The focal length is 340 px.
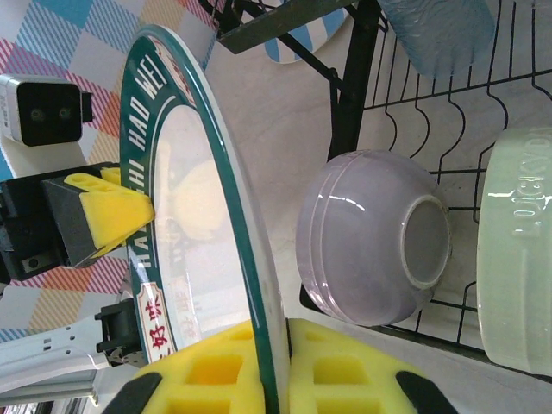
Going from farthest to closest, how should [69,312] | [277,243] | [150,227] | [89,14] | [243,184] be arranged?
[69,312] > [89,14] > [277,243] > [150,227] > [243,184]

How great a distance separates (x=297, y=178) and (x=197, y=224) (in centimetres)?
34.2

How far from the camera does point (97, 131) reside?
715 millimetres

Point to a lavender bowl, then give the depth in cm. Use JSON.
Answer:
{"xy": [361, 241], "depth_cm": 23.8}

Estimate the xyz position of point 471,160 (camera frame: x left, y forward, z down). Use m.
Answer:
(-0.192, 0.324, -0.046)

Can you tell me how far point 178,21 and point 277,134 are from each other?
1.501ft

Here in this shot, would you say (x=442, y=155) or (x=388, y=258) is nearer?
(x=388, y=258)

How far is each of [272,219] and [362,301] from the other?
0.925ft

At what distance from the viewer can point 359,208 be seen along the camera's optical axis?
0.241 metres

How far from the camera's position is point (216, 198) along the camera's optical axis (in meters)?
0.154

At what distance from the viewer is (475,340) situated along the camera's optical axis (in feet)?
0.991

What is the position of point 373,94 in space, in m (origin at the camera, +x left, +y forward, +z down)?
(-0.127, 0.420, -0.141)

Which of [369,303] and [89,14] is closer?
[369,303]

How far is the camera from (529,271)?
0.521ft

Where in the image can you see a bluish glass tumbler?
(441, 30)

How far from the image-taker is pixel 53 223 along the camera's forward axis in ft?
0.747

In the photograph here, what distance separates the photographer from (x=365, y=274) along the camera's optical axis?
0.789 ft

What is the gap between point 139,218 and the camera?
203 millimetres

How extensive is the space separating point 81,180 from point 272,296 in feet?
0.656
